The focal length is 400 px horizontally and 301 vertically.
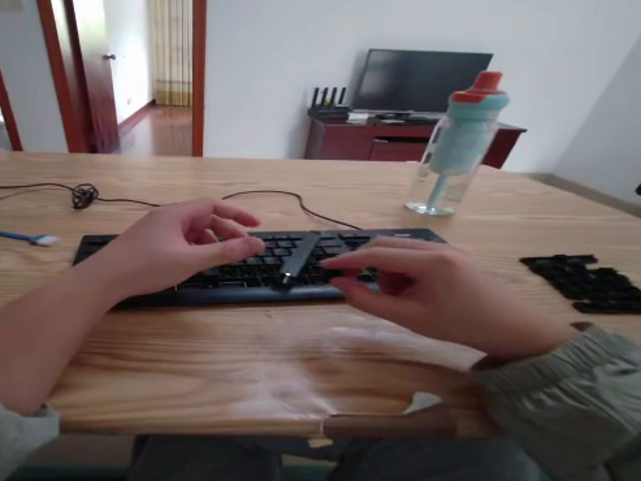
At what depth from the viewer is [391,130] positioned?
8.475ft

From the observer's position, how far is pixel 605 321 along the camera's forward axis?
0.433 meters

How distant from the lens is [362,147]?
250.4 cm

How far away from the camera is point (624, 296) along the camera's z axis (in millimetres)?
489

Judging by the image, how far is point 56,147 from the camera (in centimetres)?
223.9

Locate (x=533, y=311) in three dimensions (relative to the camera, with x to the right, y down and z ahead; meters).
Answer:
(0.125, 0.058, 0.285)

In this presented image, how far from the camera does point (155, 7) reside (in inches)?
181.89

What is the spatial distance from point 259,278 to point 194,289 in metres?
0.065

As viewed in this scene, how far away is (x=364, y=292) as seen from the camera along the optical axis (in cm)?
29.1

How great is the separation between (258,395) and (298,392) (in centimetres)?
3.0

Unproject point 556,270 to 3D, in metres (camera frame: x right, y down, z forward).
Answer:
(0.250, 0.045, 0.521)

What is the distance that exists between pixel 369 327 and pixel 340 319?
0.082 ft

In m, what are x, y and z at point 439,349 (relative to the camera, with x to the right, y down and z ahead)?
(0.092, 0.116, 0.354)

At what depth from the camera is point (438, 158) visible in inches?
24.67

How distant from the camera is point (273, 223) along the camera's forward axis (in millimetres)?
549
